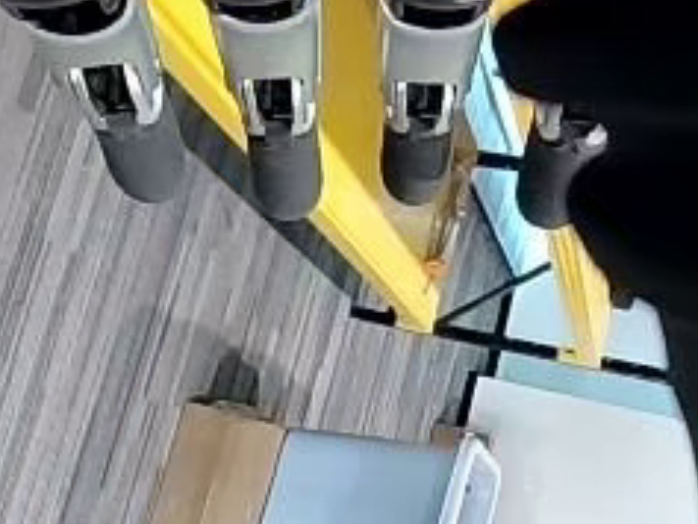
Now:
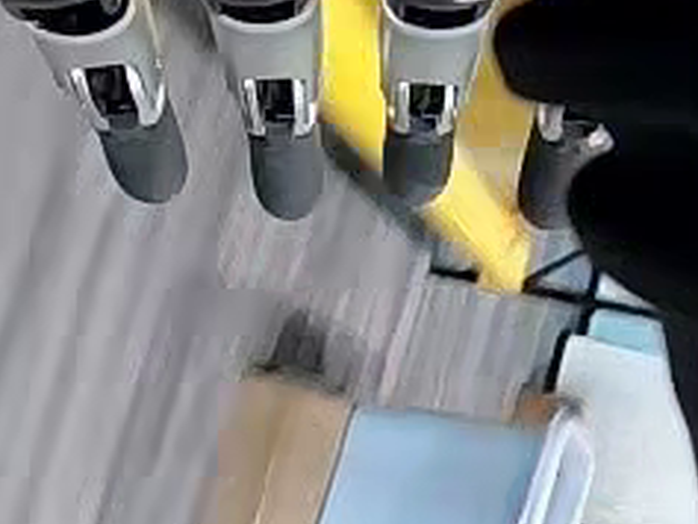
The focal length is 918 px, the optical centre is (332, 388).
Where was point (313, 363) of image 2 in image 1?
[247, 395]
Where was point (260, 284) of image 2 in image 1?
[201, 321]
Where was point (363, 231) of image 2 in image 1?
[291, 276]
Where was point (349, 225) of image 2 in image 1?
[277, 271]
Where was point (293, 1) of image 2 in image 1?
on the gripper
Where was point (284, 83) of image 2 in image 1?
on the gripper
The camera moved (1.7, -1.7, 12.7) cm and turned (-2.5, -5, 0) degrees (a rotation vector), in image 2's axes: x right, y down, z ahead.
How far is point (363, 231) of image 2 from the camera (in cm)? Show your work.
Same point in image 1: (291, 276)
Lens distortion: small
Corrected for the turn = (291, 276) rotated by (2.5, 5, 0) degrees = (371, 235)
Shift in x = 371 - 363 = 8 px, too small to triangulate
Depth by eye ≈ 123.4 cm
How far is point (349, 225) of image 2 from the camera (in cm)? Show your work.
Same point in image 1: (277, 271)
Lens distortion: small
Corrected for the turn = (277, 271) rotated by (2.5, 5, 0) degrees = (357, 230)
Shift in x = 357 - 349 = 8 px, too small to triangulate
Depth by eye ≈ 118.8 cm
